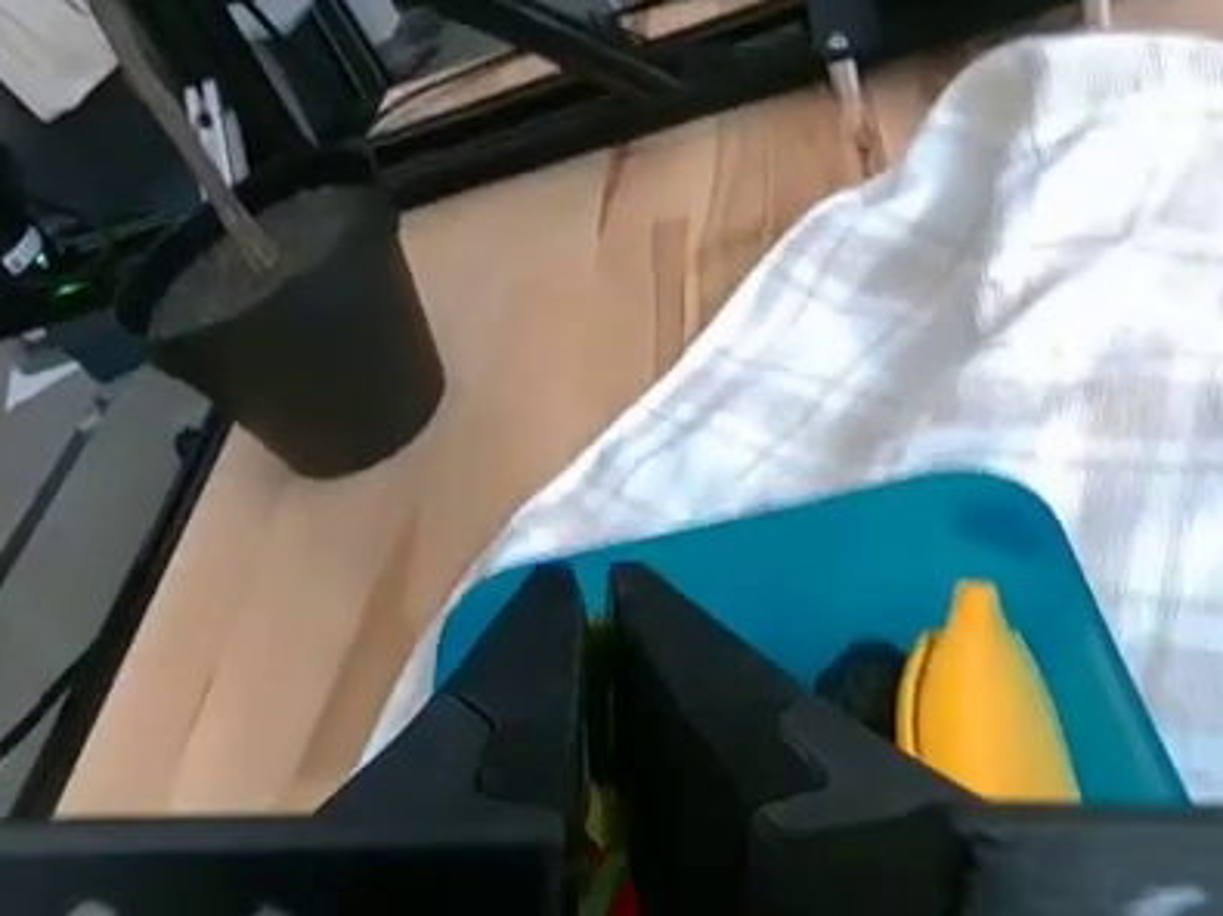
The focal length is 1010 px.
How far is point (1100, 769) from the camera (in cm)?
17.6
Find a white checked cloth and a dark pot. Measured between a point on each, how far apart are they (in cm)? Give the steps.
White checked cloth: at (1128, 307), depth ≈ 28.2 cm
Dark pot: at (304, 345), depth ≈ 37.5 cm
Offset across the image ≈ 25.0 cm
Depth offset = 37.5 − 28.2 = 9.3 cm
Distance = √(offset across the image² + depth offset²) = √(25.0² + 9.3²) = 26.7 cm
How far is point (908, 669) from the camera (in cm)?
21.4
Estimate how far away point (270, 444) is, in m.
0.421
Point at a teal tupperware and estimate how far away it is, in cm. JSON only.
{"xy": [828, 574], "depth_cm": 22.2}
